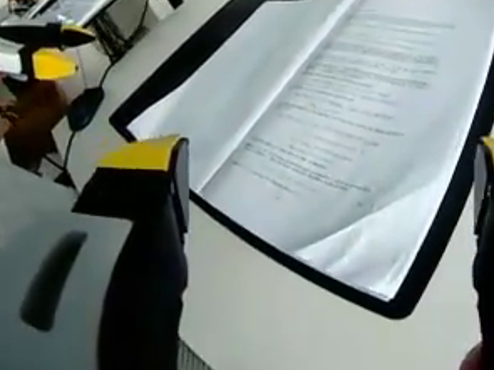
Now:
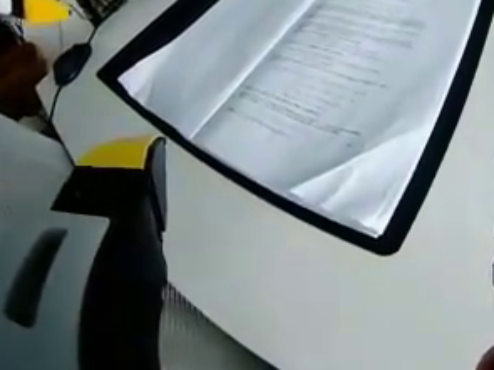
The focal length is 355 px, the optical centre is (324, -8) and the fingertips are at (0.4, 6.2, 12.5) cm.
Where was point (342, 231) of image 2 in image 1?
[352, 295]
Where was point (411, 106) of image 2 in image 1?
[426, 155]
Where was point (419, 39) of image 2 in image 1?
[435, 77]
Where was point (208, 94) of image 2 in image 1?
[213, 146]
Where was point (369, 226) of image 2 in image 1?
[378, 291]
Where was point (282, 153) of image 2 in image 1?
[289, 212]
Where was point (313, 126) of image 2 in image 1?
[322, 182]
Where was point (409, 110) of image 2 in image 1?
[424, 161]
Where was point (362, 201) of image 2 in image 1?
[371, 266]
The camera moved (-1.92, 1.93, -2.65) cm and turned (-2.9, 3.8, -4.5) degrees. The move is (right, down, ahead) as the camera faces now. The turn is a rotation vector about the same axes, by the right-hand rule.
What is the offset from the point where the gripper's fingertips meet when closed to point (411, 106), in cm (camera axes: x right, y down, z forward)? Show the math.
In image 1: (426, 155)
Lens distortion: too large to triangulate
Depth ~ 24.9 cm
Right of the camera ~ 6.4 cm
Down from the camera ~ 8.5 cm
Offset = (right, down, depth) - fingertips = (6.4, 8.5, 24.9) - (0.4, 6.2, 12.5) = (6.0, 2.3, 12.4) cm
Is that point where the fingertips would close? no
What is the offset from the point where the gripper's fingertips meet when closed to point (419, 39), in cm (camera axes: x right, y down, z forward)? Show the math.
In image 1: (435, 77)
Lens distortion: too large to triangulate
Depth ~ 31.3 cm
Right of the camera ~ 8.6 cm
Down from the camera ~ 4.3 cm
Offset = (right, down, depth) - fingertips = (8.6, 4.3, 31.3) - (0.4, 6.2, 12.5) = (8.2, -1.9, 18.8) cm
Is that point where the fingertips would close? no
